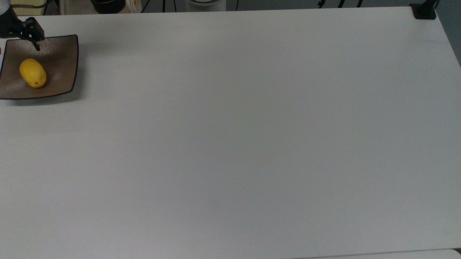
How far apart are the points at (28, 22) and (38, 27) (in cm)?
2.8
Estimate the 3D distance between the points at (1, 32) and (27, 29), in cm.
5.8
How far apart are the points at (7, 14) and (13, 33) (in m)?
0.068
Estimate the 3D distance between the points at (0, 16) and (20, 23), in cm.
6.9
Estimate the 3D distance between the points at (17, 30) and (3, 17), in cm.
7.2
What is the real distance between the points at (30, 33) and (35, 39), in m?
0.020
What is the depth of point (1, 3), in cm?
68.1
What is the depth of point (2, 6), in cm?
68.6
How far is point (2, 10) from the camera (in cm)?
69.2
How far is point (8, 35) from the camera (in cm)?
78.5
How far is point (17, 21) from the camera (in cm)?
75.8
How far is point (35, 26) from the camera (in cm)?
78.6
